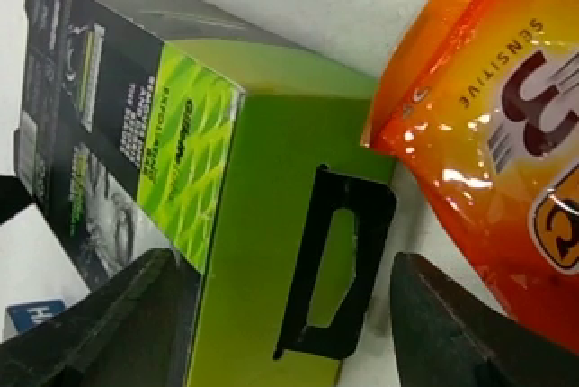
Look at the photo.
1. How far past the fingertips, in the pointing direction, is the black-and-lime-green box @ 182,128?
roughly 43 millimetres
